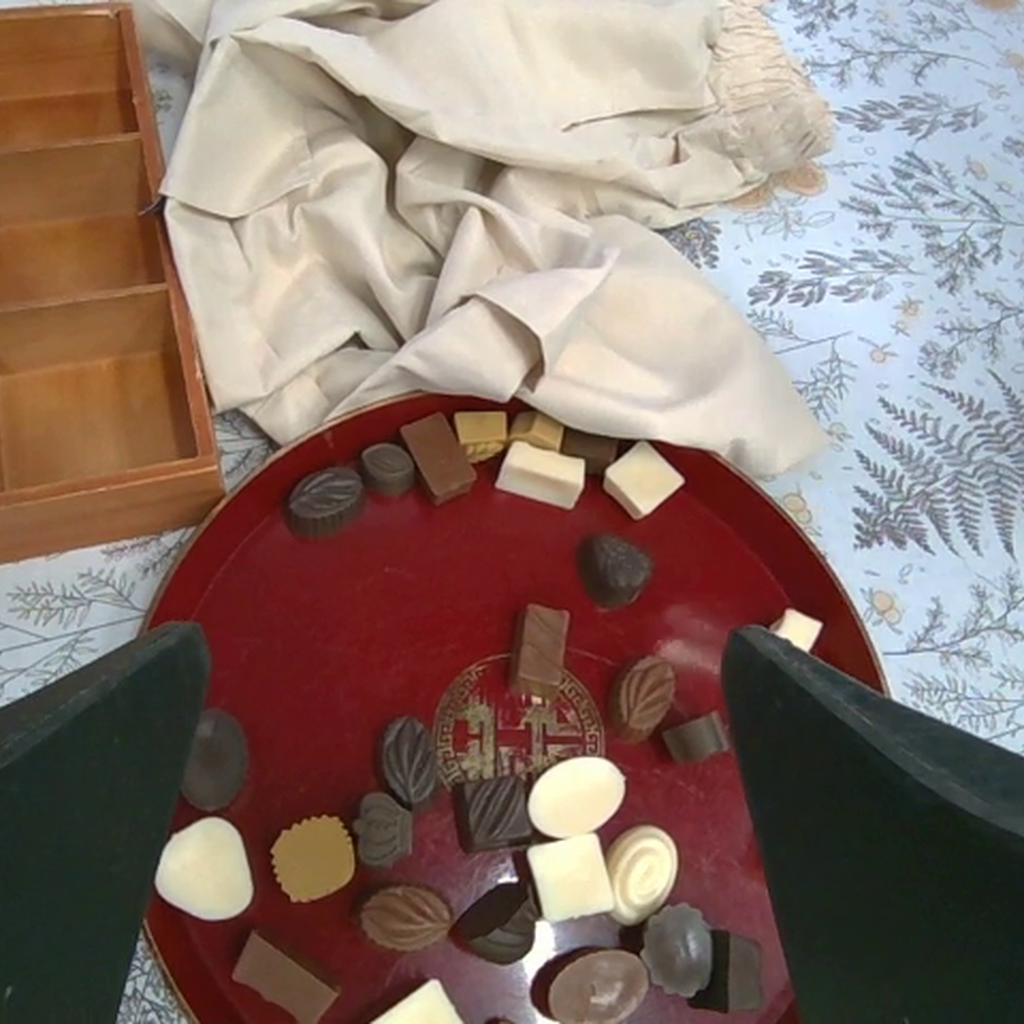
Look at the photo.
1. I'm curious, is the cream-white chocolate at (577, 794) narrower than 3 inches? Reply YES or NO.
YES
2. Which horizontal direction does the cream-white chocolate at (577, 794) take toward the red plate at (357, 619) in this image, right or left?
left
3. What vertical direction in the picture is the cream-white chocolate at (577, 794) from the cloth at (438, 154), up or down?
down
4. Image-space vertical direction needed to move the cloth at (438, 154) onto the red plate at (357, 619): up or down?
down
